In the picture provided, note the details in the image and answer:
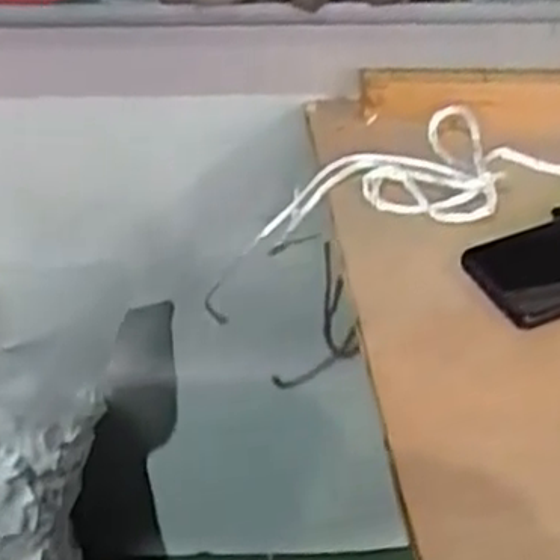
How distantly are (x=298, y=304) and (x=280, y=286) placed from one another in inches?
1.43

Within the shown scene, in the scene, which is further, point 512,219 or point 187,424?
point 187,424

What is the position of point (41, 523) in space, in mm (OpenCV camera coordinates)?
(-208, 212, 871)

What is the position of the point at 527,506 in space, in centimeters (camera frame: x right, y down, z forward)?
(12.6, 11.6, 52.3)

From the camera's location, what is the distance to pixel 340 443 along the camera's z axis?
3.620 feet

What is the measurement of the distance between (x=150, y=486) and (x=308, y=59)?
50.5cm

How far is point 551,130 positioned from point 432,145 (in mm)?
127

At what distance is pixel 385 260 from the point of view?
69.1 cm

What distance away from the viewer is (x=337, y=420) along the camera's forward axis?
3.536 ft

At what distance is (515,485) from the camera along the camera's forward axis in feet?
1.758

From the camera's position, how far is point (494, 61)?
32.87 inches

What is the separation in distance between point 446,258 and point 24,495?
0.423 metres

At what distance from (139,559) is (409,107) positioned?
2.041 feet

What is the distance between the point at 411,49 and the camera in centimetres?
80.5

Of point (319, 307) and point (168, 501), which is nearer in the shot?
point (319, 307)

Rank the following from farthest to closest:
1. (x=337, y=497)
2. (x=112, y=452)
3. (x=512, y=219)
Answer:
(x=337, y=497), (x=112, y=452), (x=512, y=219)

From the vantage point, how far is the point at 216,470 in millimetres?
1080

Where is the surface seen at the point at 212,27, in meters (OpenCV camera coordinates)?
(-0.050, -0.185, 0.751)

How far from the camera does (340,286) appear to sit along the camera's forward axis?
960 mm

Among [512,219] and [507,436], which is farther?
[512,219]

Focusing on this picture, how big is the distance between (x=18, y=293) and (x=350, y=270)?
1.086 feet

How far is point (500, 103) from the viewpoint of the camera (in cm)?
84.3

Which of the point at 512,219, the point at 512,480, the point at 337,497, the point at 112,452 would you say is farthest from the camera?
the point at 337,497
